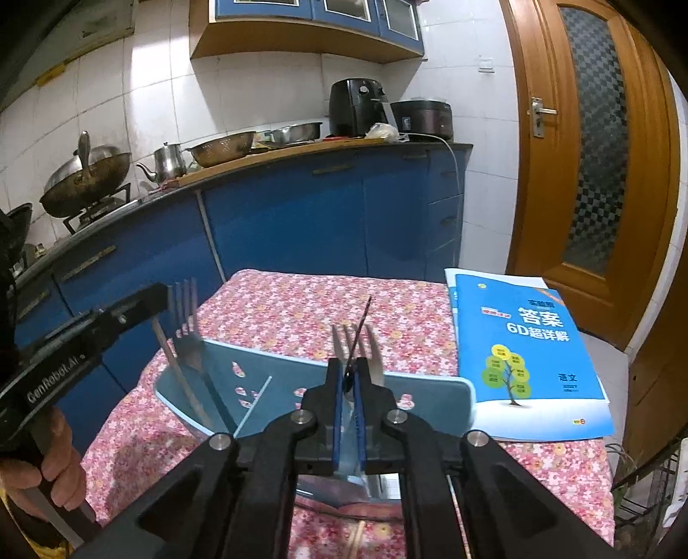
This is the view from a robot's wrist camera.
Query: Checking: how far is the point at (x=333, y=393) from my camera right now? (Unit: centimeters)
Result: Roughly 9.5 centimeters from the viewpoint.
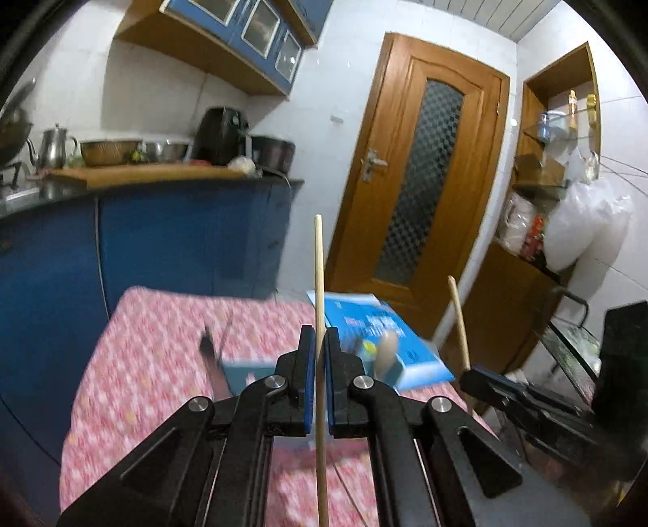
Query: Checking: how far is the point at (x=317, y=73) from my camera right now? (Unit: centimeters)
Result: Roughly 121.0 centimeters from the viewpoint.
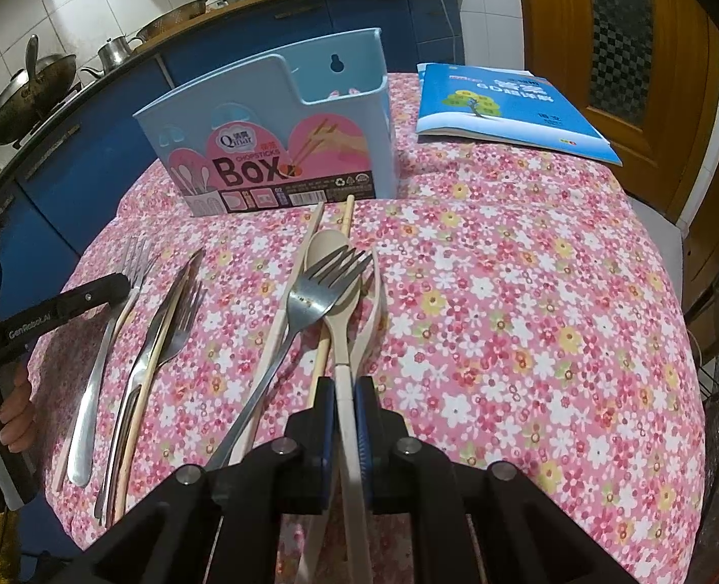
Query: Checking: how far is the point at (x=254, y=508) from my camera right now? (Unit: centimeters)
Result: Roughly 5.2 centimeters from the viewpoint.
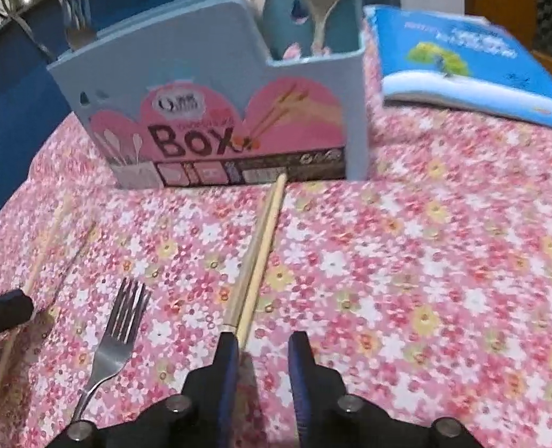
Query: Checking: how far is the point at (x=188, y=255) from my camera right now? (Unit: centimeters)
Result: Roughly 17.4 centimeters from the viewpoint.
